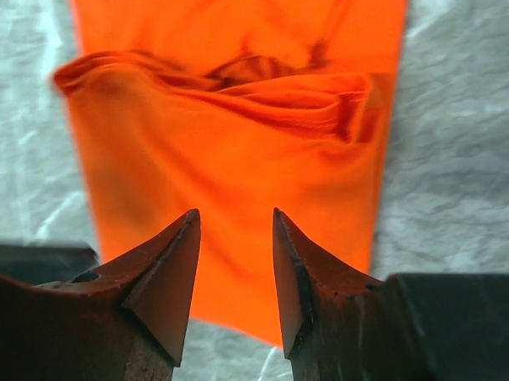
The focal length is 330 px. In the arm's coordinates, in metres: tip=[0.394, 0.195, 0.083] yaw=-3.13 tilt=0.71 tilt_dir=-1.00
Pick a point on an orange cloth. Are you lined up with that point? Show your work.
Orange cloth: at (229, 97)
Going straight down, the gripper lands at: (277, 184)
Error right in the picture ≈ -0.024 m
Error up in the picture ≈ 0.050 m
Picture right, in the arm's axes = (cos(yaw), sin(yaw)) = (cos(-3.13), sin(-3.13)) = (-1.000, -0.012)
Picture up, in the arm's axes = (-sin(yaw), cos(yaw)) = (0.012, -1.000)
Move = error right × picture right + error up × picture up = -0.024 × (-1.000, -0.012) + 0.050 × (0.012, -1.000) = (0.025, -0.050) m
Target = tip + move = (0.394, 0.195) + (0.025, -0.050) = (0.419, 0.145) m
Length of the move = √(0.025² + (-0.050)²) = 0.056 m
Lined up (within 0.02 m)? 0.056 ≥ 0.02, so no
